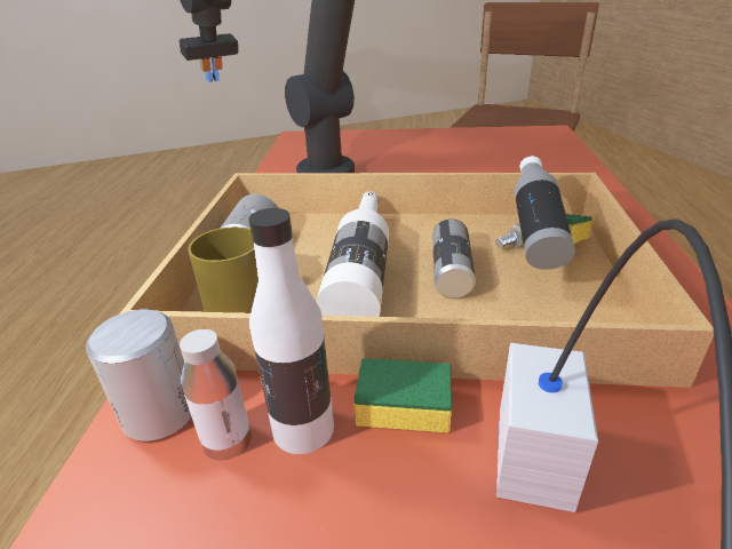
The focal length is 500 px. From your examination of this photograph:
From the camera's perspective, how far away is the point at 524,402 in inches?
15.34

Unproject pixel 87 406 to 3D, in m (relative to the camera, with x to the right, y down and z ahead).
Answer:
(-0.784, 0.372, 1.411)

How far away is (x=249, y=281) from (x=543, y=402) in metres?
0.371

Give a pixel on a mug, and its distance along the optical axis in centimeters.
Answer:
(225,276), 59.5 centimeters

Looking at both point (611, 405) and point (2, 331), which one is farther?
point (2, 331)

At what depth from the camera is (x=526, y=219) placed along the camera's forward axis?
0.631 meters

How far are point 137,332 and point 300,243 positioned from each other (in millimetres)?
375

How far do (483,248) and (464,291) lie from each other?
14.1 cm

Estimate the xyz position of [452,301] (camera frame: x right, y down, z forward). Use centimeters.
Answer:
(11.2, 3.5, 65.3)

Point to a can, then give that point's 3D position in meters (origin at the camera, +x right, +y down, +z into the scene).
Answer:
(141,373), at (-0.197, 0.087, 0.439)

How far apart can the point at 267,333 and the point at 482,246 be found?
0.462 metres

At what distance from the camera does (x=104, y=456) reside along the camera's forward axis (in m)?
0.474

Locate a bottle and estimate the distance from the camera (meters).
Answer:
[288,340], 0.393 meters

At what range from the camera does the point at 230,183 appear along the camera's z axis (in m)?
0.831

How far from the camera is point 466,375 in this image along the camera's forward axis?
1.763 ft

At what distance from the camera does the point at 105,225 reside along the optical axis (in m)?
2.368

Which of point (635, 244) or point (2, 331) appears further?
point (2, 331)

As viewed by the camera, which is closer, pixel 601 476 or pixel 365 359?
pixel 601 476

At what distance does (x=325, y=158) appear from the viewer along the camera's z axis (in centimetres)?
96.3

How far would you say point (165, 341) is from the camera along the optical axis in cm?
44.9
